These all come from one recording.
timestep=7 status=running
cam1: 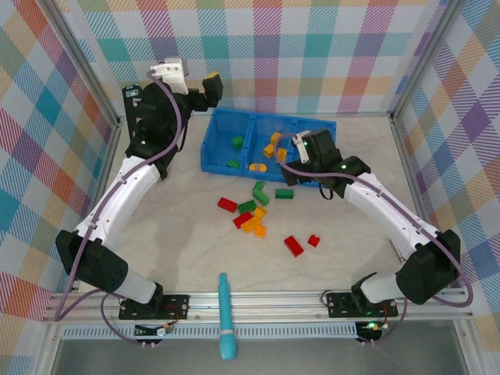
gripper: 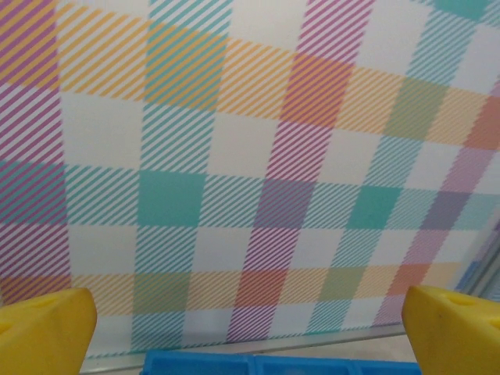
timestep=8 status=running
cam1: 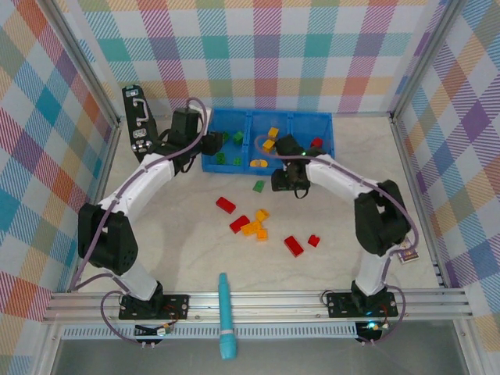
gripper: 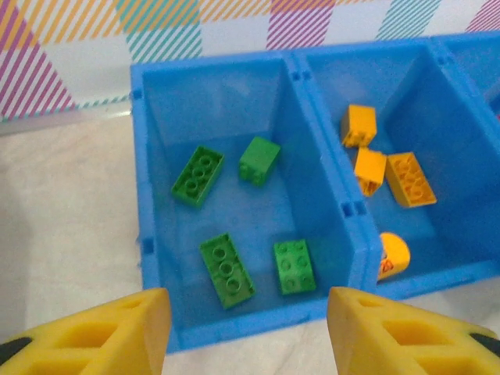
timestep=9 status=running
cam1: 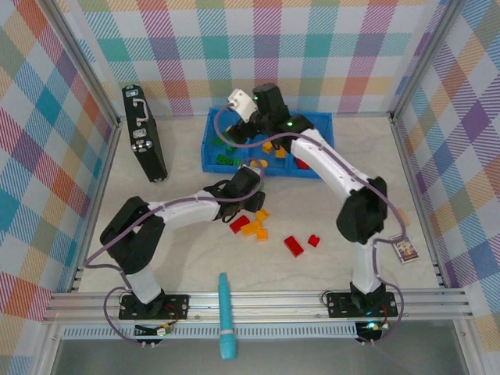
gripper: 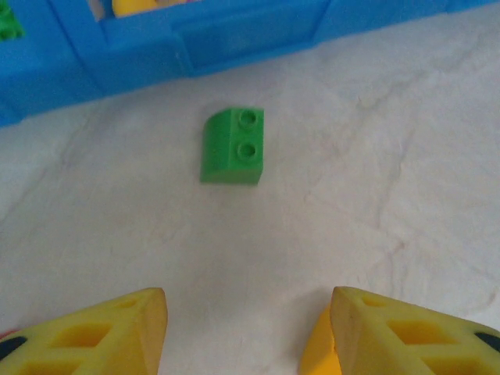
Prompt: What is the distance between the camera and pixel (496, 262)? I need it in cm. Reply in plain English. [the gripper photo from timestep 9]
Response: Estimated at 16.7 centimetres.

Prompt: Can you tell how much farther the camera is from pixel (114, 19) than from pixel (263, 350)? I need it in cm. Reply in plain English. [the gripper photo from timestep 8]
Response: Around 4.8 centimetres, I think.

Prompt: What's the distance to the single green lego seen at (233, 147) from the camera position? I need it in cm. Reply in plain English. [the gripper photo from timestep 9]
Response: Somewhere near 14.2 centimetres.

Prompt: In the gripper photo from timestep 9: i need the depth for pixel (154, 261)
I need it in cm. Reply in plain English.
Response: 15.6 centimetres.

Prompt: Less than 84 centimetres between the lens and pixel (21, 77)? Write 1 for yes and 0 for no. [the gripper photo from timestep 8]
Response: 1

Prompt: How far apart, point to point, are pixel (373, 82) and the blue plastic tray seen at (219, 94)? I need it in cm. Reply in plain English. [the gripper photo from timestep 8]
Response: Best guess: 17.8 centimetres.

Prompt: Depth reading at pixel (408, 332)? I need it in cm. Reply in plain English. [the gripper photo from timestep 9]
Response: Roughly 7.0 centimetres.

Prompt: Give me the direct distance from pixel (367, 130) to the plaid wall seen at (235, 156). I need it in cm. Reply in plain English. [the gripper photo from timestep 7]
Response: Approximately 20.7 centimetres.

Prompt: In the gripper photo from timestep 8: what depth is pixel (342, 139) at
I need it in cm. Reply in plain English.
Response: Looks like 37.9 centimetres.

